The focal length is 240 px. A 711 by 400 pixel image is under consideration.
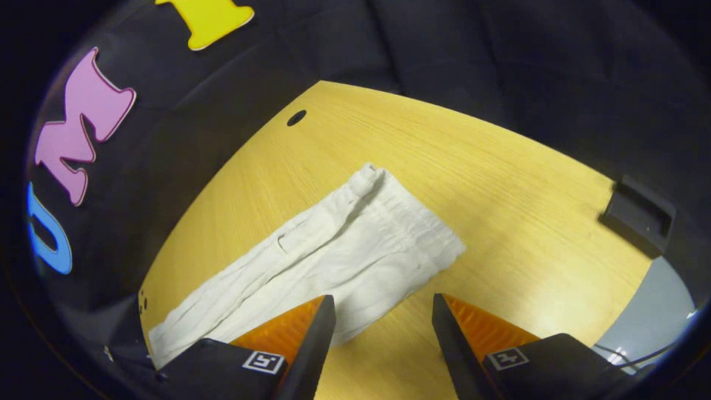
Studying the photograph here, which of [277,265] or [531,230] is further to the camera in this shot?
[277,265]

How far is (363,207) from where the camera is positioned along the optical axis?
251 millimetres

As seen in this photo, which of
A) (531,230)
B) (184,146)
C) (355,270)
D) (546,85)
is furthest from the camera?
(184,146)

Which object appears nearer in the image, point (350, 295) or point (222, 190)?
point (350, 295)

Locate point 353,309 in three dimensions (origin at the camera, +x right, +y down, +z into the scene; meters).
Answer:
(-0.004, 0.110, 0.191)

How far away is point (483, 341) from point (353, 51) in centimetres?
73.7

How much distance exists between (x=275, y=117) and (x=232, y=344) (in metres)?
0.626

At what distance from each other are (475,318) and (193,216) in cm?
66.4

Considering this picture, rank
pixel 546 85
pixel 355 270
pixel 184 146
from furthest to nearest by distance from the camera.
1. pixel 184 146
2. pixel 546 85
3. pixel 355 270

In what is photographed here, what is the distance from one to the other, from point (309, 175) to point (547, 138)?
0.608 metres

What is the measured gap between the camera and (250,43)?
418 millimetres

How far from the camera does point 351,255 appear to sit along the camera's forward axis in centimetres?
22.2

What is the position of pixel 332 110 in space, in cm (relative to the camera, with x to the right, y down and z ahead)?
(-4.9, -20.1, 43.9)

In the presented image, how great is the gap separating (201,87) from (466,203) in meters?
0.609

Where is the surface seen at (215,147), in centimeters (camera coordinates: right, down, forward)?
(-38.6, -16.0, 55.6)

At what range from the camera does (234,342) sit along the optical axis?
0.080 m

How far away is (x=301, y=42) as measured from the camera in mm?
498

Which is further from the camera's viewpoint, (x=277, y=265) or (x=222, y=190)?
(x=222, y=190)

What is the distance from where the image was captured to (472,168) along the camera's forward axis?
21.7cm

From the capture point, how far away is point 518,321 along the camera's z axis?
123mm

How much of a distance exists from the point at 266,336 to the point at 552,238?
21.3 centimetres

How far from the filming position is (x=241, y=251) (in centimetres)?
33.7

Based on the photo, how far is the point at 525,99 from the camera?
436 mm
